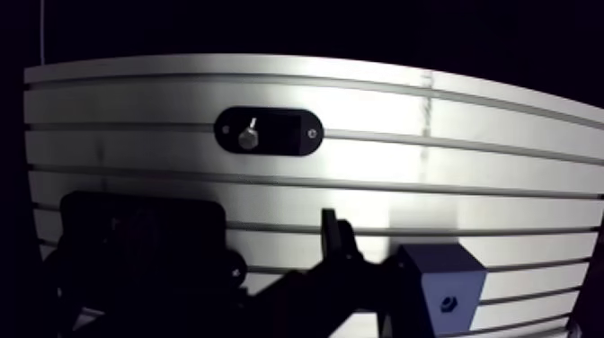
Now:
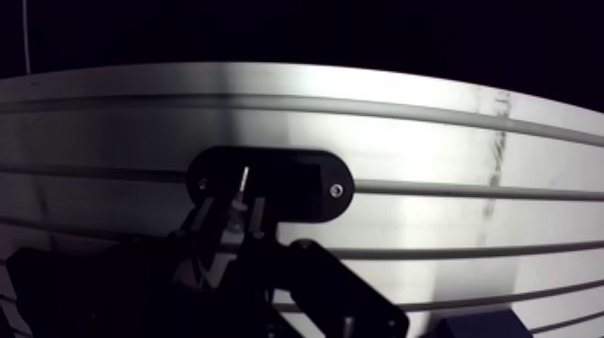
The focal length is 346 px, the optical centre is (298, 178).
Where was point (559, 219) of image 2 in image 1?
[488, 167]
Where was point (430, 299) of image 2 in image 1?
[387, 226]
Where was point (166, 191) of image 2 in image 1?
[198, 138]
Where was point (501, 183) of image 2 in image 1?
[432, 135]
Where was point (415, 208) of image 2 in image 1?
[368, 150]
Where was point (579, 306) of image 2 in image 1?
[525, 251]
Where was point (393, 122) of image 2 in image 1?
[349, 91]
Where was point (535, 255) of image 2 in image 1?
[471, 195]
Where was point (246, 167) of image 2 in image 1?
[254, 118]
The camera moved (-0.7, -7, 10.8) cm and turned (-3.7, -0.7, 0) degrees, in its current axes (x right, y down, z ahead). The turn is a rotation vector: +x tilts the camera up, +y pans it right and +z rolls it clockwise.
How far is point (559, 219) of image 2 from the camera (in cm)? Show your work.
In image 1: (488, 167)
Lens distortion: too large to triangulate
Depth ~ 22.9 cm
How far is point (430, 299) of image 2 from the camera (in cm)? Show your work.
In image 1: (387, 226)
Lens distortion: too large to triangulate
Depth ~ 24.7 cm
